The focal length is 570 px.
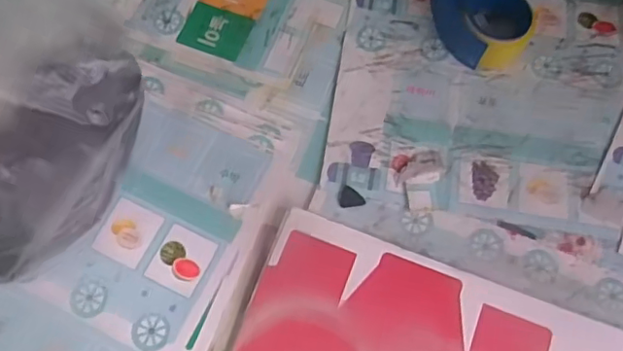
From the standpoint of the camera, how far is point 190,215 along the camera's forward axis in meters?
0.655

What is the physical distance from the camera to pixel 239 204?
0.658 metres

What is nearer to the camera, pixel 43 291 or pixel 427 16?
pixel 43 291

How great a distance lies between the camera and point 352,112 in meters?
0.725

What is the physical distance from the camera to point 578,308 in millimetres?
641

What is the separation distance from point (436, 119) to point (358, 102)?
0.102 m

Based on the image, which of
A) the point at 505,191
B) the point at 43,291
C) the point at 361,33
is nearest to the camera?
the point at 43,291

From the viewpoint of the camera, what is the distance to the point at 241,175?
2.209 feet

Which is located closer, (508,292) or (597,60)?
(508,292)

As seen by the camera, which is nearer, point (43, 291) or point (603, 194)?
point (43, 291)

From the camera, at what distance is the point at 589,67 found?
2.538 feet

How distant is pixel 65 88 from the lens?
0.588m

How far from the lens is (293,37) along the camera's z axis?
0.762 meters

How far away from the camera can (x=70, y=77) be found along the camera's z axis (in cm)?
59.0

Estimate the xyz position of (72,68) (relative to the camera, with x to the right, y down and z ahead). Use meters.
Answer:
(-0.248, -0.111, 0.590)

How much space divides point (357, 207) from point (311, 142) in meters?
0.100

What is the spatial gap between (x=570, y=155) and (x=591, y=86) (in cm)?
11.3

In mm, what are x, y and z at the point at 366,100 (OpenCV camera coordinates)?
(71, -96, 735)

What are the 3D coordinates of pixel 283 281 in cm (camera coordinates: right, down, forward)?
(-3.1, 11.7, 62.8)

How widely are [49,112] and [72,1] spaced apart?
12.7 cm

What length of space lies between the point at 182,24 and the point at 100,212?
284 mm

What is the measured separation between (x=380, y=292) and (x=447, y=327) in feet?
0.262

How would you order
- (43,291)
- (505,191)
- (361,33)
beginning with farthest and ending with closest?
1. (361,33)
2. (505,191)
3. (43,291)
